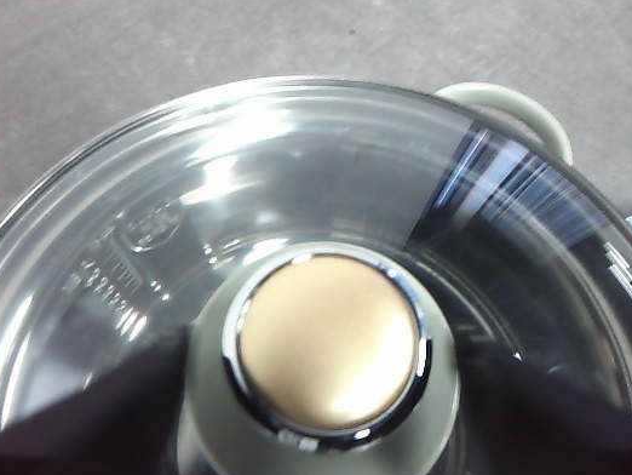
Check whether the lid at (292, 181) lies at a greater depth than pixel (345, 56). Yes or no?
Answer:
no
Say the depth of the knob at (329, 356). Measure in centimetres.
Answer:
12.1
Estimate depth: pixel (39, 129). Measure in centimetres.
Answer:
37.4
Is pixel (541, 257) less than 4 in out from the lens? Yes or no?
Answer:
no
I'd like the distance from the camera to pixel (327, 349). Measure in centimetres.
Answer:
12.1
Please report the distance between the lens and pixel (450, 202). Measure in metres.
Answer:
0.212
